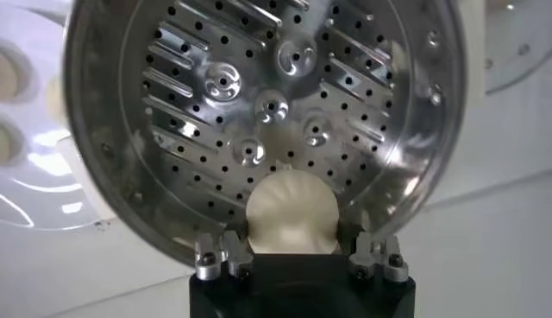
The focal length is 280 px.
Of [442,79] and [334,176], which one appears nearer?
[442,79]

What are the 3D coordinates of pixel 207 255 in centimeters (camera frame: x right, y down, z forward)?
(-3.9, 5.2, 15.5)

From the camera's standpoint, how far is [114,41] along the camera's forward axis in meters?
0.227

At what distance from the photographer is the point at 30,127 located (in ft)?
1.325

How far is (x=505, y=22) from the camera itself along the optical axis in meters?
0.400

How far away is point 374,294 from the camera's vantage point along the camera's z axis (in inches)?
5.39

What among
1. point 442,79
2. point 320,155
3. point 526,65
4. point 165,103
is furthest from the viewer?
point 526,65

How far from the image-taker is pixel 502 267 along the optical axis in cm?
57.7

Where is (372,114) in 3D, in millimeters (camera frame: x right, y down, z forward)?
(92, -45, 278)

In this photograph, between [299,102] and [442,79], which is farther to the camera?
[299,102]

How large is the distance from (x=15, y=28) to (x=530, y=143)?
773 mm

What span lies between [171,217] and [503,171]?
54.4 cm

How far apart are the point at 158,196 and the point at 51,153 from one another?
0.888ft

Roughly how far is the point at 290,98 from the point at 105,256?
45.3cm

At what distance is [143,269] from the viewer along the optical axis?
51.2 cm

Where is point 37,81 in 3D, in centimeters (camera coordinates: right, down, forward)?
(-32.9, -10.7, 38.1)

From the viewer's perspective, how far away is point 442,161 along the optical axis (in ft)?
0.766

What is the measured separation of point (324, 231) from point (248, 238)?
5.9 cm

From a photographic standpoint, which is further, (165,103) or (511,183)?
(511,183)

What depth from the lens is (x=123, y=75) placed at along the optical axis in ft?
0.798

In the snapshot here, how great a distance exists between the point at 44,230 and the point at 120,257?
0.416 ft

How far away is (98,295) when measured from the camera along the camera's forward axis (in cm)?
52.8

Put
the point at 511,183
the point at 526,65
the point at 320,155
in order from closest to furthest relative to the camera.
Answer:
1. the point at 320,155
2. the point at 526,65
3. the point at 511,183
